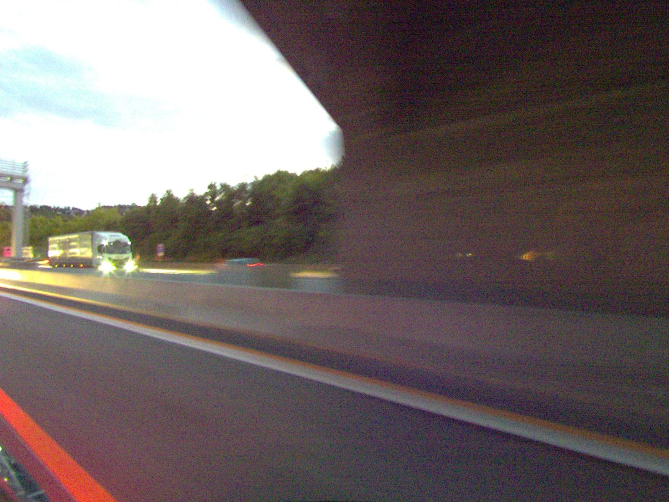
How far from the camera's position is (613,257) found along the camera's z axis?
6363 mm

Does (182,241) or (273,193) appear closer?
(273,193)

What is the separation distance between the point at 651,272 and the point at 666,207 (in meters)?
0.94

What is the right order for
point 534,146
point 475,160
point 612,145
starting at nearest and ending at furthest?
point 612,145
point 534,146
point 475,160

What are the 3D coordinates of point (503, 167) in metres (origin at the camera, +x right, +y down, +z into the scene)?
(3.04, -1.46, 7.50)

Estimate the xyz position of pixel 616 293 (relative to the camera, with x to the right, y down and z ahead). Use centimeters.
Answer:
(425, 61, 631)

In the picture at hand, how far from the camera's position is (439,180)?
8.38 meters

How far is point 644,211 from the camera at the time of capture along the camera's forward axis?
20.2 ft

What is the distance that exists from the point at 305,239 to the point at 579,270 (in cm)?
4298

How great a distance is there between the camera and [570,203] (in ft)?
22.3

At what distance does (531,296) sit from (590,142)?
100 inches

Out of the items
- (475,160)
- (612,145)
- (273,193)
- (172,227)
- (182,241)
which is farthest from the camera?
(172,227)

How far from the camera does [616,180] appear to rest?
253 inches

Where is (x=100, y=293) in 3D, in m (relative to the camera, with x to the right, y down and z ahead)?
(-6.93, 1.23, 12.34)

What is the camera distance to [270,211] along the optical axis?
57.3 meters

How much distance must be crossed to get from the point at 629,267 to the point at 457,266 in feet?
8.86

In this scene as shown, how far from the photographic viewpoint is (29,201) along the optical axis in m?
27.0

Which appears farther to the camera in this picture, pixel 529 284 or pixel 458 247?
pixel 458 247

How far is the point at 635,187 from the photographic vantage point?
6269 millimetres

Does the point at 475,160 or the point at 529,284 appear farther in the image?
the point at 475,160

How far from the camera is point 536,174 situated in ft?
23.4

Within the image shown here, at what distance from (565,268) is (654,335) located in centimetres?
309

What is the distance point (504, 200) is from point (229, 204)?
186 ft
